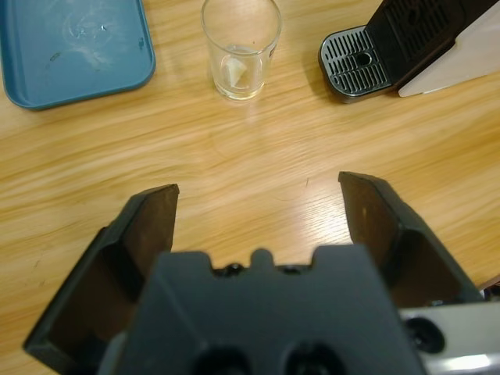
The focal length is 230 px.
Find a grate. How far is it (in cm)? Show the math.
Position in the image: (353, 66)
Opposite edges: (339, 33), (365, 94)
Size in the image = √((365 - 339)² + (94 - 33)²) = 66 px
Real size ≈ 8.1 cm
Depth = focal length · real size / size in the image = 230 · 8.1 / 66 = 28.2 cm
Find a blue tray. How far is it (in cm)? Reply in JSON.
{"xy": [68, 50], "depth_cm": 26.7}
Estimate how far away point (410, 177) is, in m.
0.30
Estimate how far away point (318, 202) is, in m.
0.29
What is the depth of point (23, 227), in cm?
25.0
